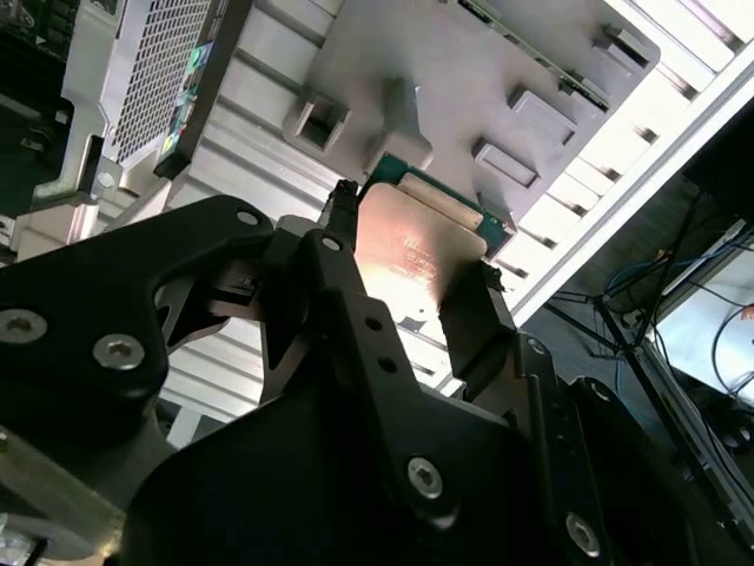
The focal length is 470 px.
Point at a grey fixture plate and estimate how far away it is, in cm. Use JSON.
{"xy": [469, 76], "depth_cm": 35.2}
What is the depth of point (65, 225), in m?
0.253
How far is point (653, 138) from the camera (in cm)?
38.1
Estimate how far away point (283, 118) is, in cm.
38.2
